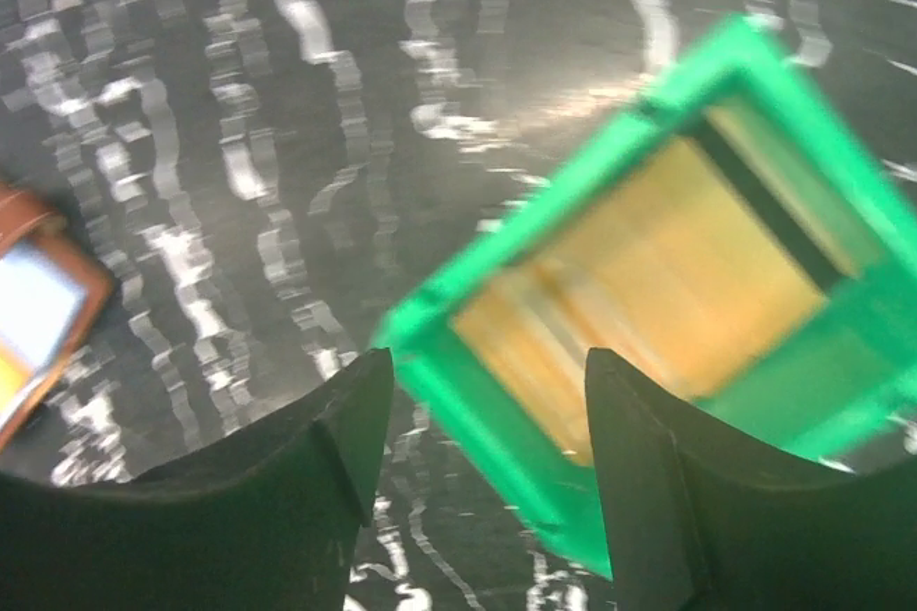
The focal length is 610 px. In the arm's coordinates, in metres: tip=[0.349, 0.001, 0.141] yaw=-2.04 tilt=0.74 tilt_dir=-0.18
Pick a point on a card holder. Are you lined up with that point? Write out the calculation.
Card holder: pixel (7, 290)
Going straight down, the gripper lands at: (538, 281)
Error right in the image ≈ -0.287 m
Error up in the image ≈ -0.015 m
Image right, in the arm's axes = (cos(yaw), sin(yaw)) = (cos(-2.04), sin(-2.04)) = (-0.452, -0.892)
Image up, in the arm's axes = (-sin(yaw), cos(yaw)) = (0.892, -0.452)
Move = error right × image right + error up × image up = -0.287 × (-0.452, -0.892) + (-0.015) × (0.892, -0.452) = (0.116, 0.263) m
Goal = tip + move = (0.349, 0.001) + (0.116, 0.263) = (0.465, 0.264) m
Distance to move = √(0.116² + 0.263²) = 0.287 m
Lined up (within 0.02 m)? 0.287 ≥ 0.02, so no
